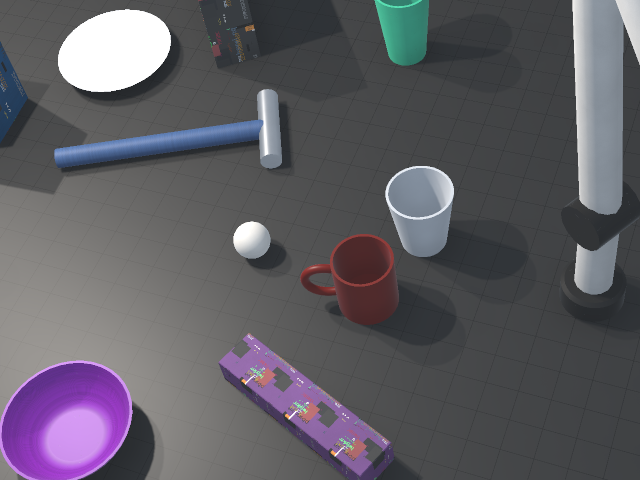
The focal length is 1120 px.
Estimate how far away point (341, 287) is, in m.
1.194
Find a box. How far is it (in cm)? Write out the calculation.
Pixel: (306, 410)
Edges: (231, 350), (382, 471)
Size in pixels = sqrt((382 - 231)^2 + (471 - 350)^2) = 193 px
True size: about 20.6 cm
Distance from the camera = focal length * true size / size in pixels = 1120 * 20.6 / 193 = 119.5 cm
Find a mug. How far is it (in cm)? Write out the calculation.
Pixel: (359, 268)
Edges: (334, 250), (386, 318)
Size in pixels = sqrt((386 - 334)^2 + (318 - 250)^2) = 86 px
True size: about 9.4 cm
Distance from the camera = focal length * true size / size in pixels = 1120 * 9.4 / 86 = 122.4 cm
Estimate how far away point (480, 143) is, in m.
1.369
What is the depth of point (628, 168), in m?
1.317
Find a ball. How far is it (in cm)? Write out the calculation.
Pixel: (251, 240)
Edges: (233, 240), (269, 240)
Size in pixels = 269 - 233 = 36 px
True size: about 4.1 cm
Distance from the camera = focal length * true size / size in pixels = 1120 * 4.1 / 36 = 127.6 cm
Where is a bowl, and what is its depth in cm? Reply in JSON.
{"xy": [65, 421], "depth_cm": 121.1}
